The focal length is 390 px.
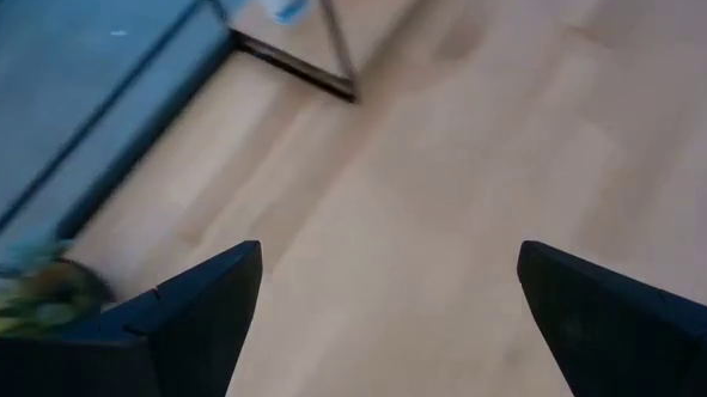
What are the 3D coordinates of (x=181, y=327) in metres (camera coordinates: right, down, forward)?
(-0.031, 0.023, 0.068)

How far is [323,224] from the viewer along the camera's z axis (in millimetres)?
426

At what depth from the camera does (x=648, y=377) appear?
6.4cm

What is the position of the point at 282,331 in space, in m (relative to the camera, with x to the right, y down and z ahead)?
(-0.072, 0.135, 0.391)

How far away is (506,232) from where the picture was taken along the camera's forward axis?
387 mm

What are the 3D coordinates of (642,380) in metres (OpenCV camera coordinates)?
(0.049, 0.031, 0.065)

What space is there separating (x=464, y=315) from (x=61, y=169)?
1.87 m

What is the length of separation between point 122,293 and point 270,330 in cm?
18.6

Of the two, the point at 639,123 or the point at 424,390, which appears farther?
the point at 639,123

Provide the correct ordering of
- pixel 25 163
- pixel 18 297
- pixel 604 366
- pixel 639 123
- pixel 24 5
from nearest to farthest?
pixel 604 366
pixel 18 297
pixel 639 123
pixel 25 163
pixel 24 5

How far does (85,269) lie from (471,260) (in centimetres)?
39.8

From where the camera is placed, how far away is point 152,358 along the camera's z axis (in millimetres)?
61

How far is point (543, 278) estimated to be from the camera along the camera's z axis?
0.303 ft

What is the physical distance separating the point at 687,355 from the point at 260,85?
1.693ft

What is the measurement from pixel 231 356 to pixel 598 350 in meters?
0.08

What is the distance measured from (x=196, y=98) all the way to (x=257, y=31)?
0.12m

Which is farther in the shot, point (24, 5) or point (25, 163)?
point (24, 5)

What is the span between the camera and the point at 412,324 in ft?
1.22

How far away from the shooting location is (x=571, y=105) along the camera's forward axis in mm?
422

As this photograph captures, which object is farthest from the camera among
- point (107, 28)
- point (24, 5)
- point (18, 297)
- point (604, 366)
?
point (24, 5)

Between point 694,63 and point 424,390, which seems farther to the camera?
point 694,63

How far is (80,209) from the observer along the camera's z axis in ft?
1.55

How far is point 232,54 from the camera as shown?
1.767 ft
